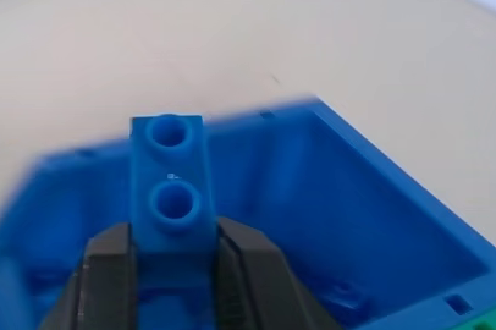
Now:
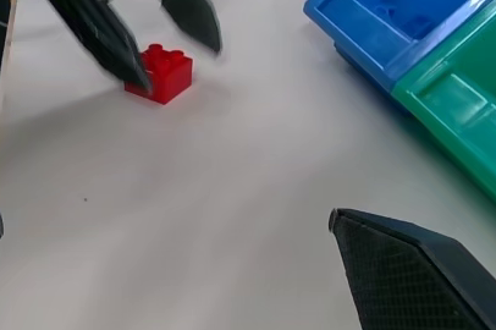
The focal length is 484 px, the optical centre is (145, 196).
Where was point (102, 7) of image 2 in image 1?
out of view
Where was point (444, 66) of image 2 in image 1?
out of view
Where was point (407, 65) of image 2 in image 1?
out of view
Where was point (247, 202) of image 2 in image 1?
out of view
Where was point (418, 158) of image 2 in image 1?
out of view
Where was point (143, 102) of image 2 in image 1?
out of view
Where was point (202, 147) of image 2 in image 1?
out of view
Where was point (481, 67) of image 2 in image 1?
out of view
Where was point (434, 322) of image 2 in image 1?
on the gripper
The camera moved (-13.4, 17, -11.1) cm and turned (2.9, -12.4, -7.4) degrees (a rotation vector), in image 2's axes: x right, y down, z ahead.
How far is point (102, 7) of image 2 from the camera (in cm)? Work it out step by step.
In image 1: out of view, so can't triangulate
Estimated depth ≈ 25.8 cm
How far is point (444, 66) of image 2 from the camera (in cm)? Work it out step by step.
In image 1: out of view, so can't triangulate
Estimated depth ≈ 23.1 cm
